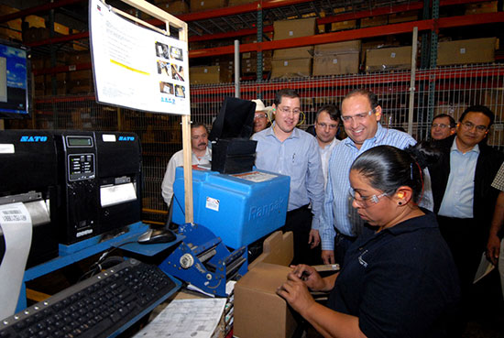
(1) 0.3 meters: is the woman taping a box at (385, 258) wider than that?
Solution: Yes
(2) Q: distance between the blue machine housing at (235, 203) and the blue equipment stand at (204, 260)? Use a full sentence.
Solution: The estimated distance from the blue equipment stand at (204, 260) to the blue machine housing at (235, 203) is 0.23 meters.
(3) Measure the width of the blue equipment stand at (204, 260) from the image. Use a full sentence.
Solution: The estimated width of the blue equipment stand at (204, 260) is 0.26 meters.
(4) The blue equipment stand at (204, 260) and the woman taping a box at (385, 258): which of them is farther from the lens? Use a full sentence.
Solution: From the camera's viewpoint, the farther of the blue equipment stand at (204, 260) and the woman taping a box at (385, 258) is the blue equipment stand.
